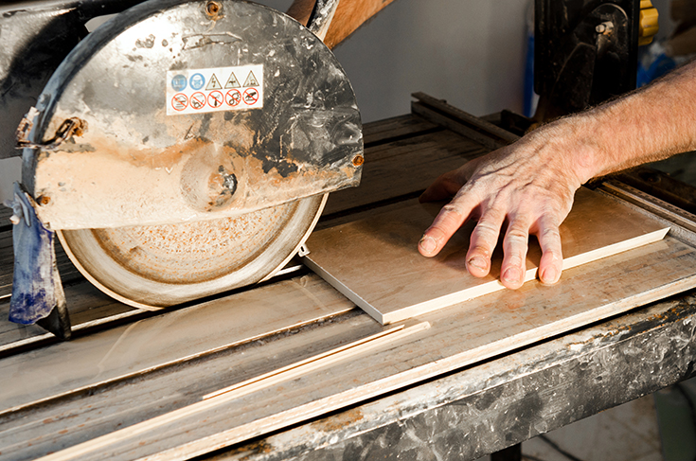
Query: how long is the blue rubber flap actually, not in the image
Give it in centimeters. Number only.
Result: 14.0
